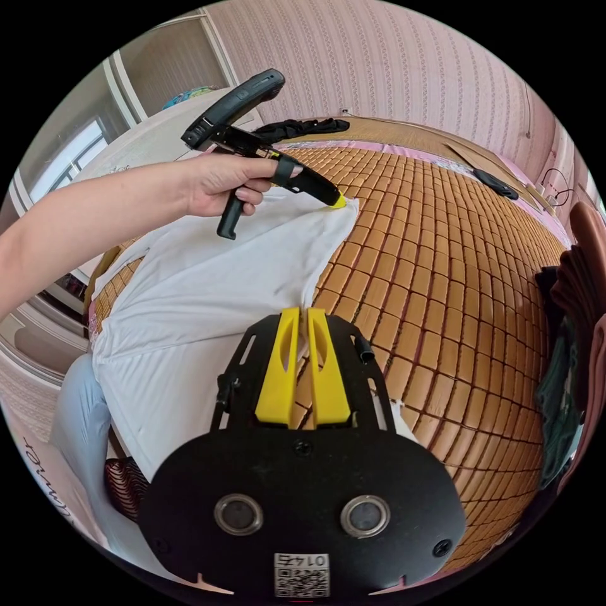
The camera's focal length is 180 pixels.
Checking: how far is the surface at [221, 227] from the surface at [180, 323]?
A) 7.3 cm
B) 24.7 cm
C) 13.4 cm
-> C
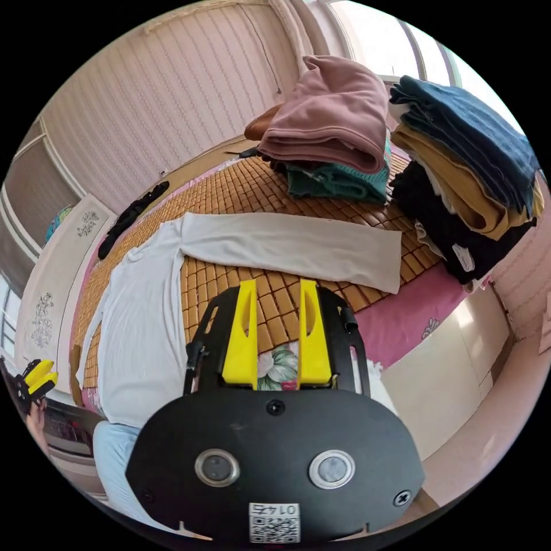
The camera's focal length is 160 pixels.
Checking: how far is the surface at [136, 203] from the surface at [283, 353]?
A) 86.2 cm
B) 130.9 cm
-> B
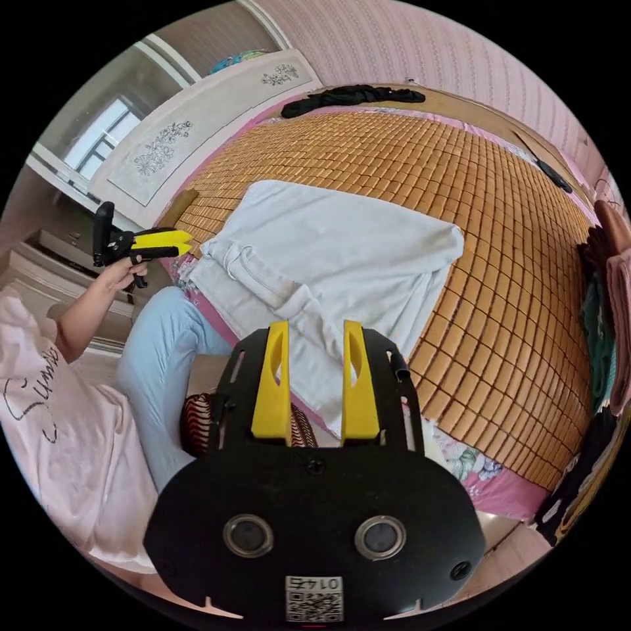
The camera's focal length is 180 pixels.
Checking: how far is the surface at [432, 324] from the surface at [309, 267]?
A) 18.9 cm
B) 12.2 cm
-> A
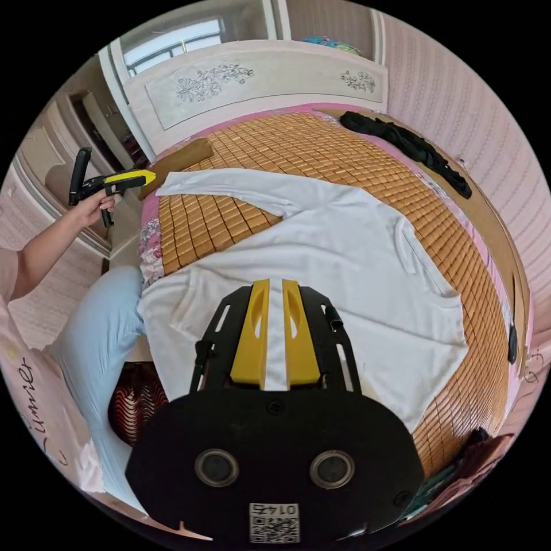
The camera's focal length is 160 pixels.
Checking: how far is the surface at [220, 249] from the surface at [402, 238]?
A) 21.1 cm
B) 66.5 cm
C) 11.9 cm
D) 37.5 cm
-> D
